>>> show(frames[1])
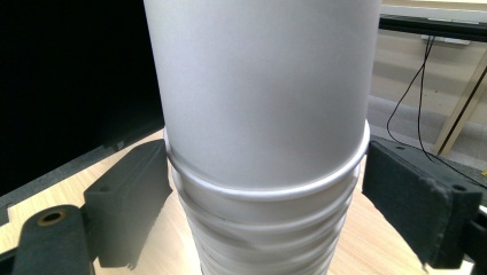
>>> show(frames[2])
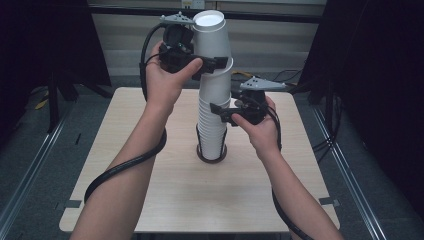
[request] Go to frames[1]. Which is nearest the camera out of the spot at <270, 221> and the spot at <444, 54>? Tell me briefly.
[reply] The spot at <270, 221>, I think.
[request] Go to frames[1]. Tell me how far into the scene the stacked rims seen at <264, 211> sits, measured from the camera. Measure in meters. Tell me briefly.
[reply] About 0.075 m from the camera.
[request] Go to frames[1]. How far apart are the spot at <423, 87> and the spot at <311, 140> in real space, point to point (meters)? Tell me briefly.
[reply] Around 1.523 m, point to point.
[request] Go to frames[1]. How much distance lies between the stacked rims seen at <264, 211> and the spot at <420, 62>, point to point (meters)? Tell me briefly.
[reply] Best guess: 1.479 m.
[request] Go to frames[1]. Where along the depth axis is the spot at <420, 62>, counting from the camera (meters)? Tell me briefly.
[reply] About 1.208 m from the camera.
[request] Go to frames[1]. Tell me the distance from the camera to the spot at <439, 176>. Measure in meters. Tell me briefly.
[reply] It's roughly 0.069 m from the lens.
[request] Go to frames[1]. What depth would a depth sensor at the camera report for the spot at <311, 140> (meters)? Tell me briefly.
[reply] 0.065 m, roughly.
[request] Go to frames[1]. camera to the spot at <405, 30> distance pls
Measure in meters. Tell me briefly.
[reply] Roughly 0.865 m.
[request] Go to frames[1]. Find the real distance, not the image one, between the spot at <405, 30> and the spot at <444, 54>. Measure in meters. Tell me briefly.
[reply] That's roughly 0.448 m.
